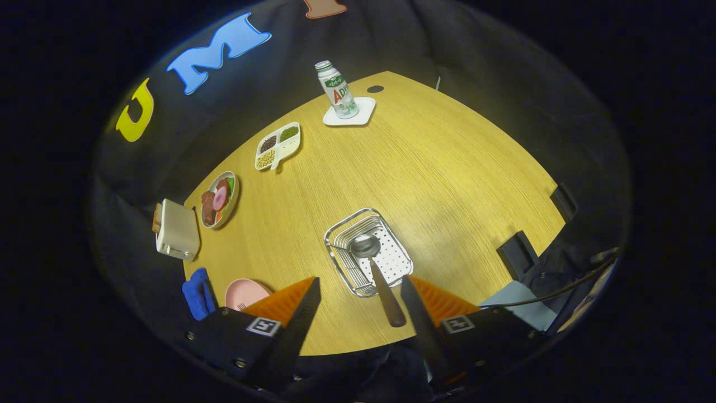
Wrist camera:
I need to know which of the pink plate at column 248, row 291 and the point at column 455, row 111 is farther from the camera.
(A) the pink plate at column 248, row 291
(B) the point at column 455, row 111
Answer: (B)
Determine whether the point at column 230, row 280 is positioned at a distance of less than 20 cm from the camera.
(A) No
(B) Yes
Answer: (A)
what's the real distance the pink plate at column 248, row 291 to the point at column 420, row 224
(A) 19.0 cm
(B) 53.1 cm
(C) 37.7 cm
(D) 26.8 cm
Answer: (C)
depth from camera for the point at column 420, row 224
(A) 72.7 cm
(B) 44.8 cm
(C) 27.6 cm
(D) 17.0 cm
Answer: (C)
